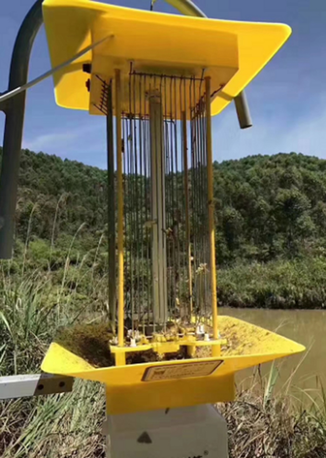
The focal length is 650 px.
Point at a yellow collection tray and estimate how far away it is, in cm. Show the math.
Location: (179, 371)
Edge pixels: (43, 370), (304, 349)
Size in pixels = √((304 - 43)² + (370 - 349)²) = 262 px
Physical size ≈ 33.8 cm
Distance = focal length × physical size / size in pixels = 650 × 33.8 / 262 = 83.9 cm
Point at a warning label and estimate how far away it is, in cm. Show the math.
Location: (180, 371)
Edge pixels: (143, 375), (220, 365)
Size in pixels = √((220 - 143)² + (375 - 365)²) = 78 px
Physical size ≈ 9.6 cm
Distance = focal length × physical size / size in pixels = 650 × 9.6 / 78 = 80.0 cm
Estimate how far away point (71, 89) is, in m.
1.040
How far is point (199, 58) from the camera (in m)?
0.872
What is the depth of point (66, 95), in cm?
105.9
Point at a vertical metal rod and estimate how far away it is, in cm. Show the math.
Location: (120, 207)
Edge pixels: (118, 69), (120, 345)
Size in pixels = √((120 - 118)² + (345 - 69)²) = 276 px
Physical size ≈ 36.6 cm
Distance = focal length × physical size / size in pixels = 650 × 36.6 / 276 = 86.2 cm
